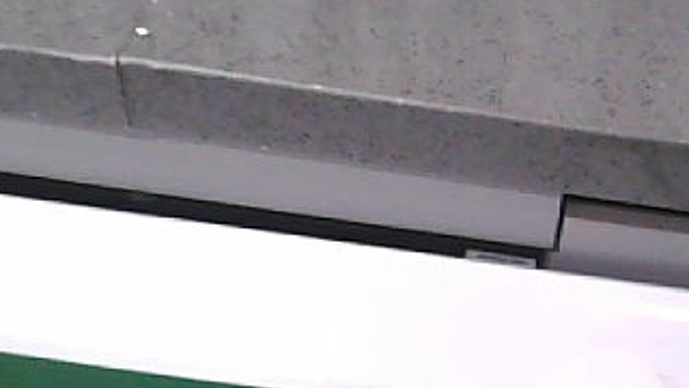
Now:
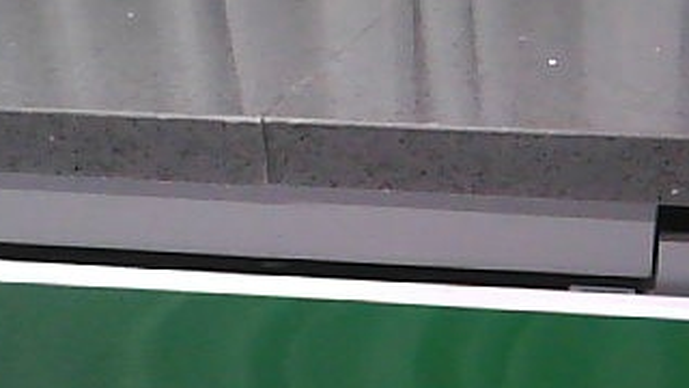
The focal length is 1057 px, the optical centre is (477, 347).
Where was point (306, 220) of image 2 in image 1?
[176, 165]
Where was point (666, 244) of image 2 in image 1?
[571, 222]
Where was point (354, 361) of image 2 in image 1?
out of view
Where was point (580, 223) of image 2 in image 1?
[480, 195]
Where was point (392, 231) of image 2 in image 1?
[274, 184]
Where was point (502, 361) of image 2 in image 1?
out of view
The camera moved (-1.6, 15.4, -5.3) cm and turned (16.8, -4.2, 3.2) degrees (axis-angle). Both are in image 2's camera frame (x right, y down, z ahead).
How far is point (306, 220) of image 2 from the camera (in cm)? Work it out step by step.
In image 1: (176, 165)
Lens distortion: small
Without the rotation = (176, 165) rotated by (-16.8, 4.2, -3.2) degrees = (259, 492)
Disparity in y = 492 - 220 = 272 px
Pixels from centre = 492 - 347 = 145 px
Depth = (focal length * move down - pixels from centre * move ahead) / disparity = (1057 * 15.4 - 145 * (-5.3)) / 272 = (16277.8 - (-768.5)) / 272 = 17046.3 / 272 = 62.7 cm
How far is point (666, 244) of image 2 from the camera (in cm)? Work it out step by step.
In image 1: (571, 222)
Lens distortion: small
Without the rotation = (571, 222) rotated by (-16.8, 4.2, -3.2) degrees = (653, 527)
Disparity in y = 527 - 244 = 283 px
Pixels from centre = 527 - 347 = 180 px
Depth = (focal length * move down - pixels from centre * move ahead) / disparity = (1057 * 15.4 - 180 * (-5.3)) / 283 = (16277.8 - (-954)) / 283 = 17231.8 / 283 = 60.9 cm
